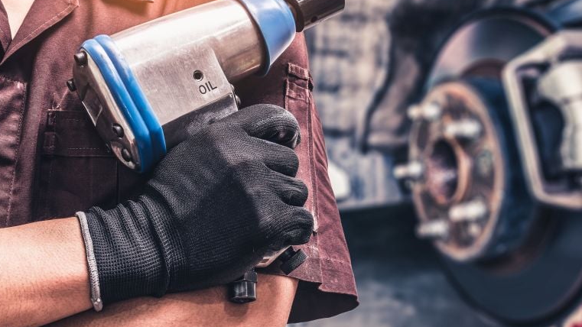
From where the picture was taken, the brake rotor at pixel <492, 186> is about 64 cm away.
